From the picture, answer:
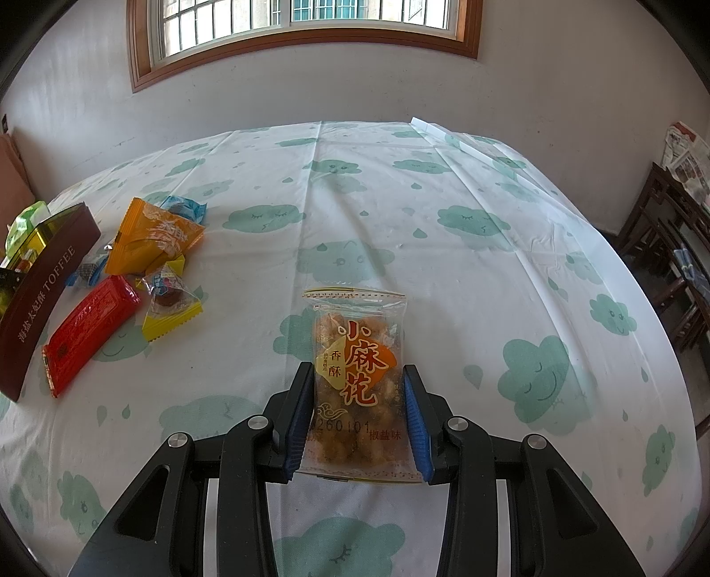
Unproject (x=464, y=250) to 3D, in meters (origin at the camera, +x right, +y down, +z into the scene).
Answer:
(0.083, -0.038, 0.195)

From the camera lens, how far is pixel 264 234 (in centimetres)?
20.1

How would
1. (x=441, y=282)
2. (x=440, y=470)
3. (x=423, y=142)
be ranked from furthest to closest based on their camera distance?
(x=423, y=142) → (x=441, y=282) → (x=440, y=470)

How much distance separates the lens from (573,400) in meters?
0.12

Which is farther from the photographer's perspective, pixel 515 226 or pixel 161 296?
pixel 515 226

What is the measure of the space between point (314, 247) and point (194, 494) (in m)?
0.17

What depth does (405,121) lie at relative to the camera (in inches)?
37.24

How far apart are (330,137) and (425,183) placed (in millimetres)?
195

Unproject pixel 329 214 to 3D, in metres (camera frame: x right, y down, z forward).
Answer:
(-0.022, -0.072, 0.219)

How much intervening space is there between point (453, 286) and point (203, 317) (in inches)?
6.26

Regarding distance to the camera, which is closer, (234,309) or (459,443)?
(459,443)

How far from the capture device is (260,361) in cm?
13.3

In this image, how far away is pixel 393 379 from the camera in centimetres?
10.7

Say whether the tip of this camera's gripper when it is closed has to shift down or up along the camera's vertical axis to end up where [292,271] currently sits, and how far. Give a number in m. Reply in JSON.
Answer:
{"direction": "up", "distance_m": 0.055}

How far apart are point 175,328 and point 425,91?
117.3 cm

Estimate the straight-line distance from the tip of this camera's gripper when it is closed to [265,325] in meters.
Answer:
0.06

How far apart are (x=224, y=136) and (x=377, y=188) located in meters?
0.38

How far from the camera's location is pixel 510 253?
19.6 centimetres

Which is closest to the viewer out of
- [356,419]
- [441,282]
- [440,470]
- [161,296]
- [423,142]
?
[440,470]

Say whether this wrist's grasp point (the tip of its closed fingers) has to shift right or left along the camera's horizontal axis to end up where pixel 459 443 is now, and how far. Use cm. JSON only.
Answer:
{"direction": "right", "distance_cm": 2.9}

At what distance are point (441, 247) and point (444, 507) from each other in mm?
170

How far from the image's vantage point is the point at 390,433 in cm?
9.7

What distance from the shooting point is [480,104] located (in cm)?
85.2

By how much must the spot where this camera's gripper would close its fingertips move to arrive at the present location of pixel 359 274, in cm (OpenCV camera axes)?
(0.1, -5.4, 4.6)

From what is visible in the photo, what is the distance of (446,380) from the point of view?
0.13 meters

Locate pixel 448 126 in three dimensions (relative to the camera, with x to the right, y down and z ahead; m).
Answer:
(0.395, -0.746, 0.948)

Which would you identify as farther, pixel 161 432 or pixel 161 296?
pixel 161 296
